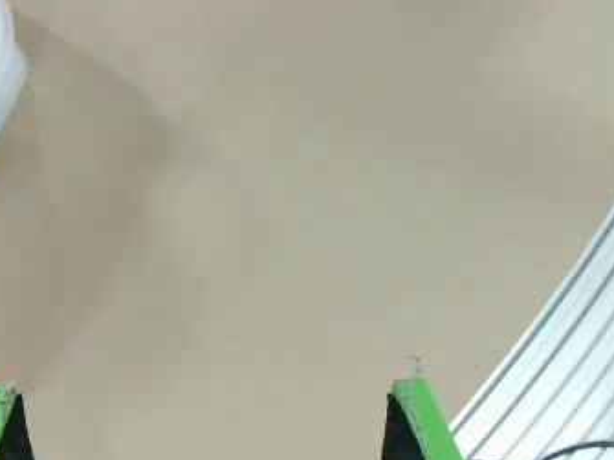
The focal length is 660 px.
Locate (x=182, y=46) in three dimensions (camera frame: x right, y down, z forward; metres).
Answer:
(-0.078, -0.118, 0.409)

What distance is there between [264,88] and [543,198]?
0.20 meters

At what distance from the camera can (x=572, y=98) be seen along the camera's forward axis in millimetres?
435

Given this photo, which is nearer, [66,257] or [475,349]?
[66,257]

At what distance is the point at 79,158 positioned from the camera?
1.331ft

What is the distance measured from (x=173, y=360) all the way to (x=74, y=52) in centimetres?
21.1

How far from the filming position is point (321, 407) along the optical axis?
425 mm

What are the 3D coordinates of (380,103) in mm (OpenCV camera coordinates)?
(48, -81, 422)

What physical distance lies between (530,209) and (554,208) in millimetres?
19

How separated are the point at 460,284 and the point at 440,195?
0.197 ft

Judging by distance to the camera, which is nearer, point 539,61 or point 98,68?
point 98,68

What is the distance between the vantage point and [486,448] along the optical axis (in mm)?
592

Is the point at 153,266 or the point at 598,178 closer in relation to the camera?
the point at 153,266

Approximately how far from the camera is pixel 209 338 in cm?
41.7

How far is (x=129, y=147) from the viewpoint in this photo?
40.8 cm

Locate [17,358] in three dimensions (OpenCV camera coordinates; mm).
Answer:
(-190, 86, 406)

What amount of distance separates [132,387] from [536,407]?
0.39 metres

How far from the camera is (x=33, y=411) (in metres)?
0.41

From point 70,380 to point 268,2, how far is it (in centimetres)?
28.0

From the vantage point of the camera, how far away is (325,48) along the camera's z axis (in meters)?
0.42

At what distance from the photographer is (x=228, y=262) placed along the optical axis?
1.366 feet
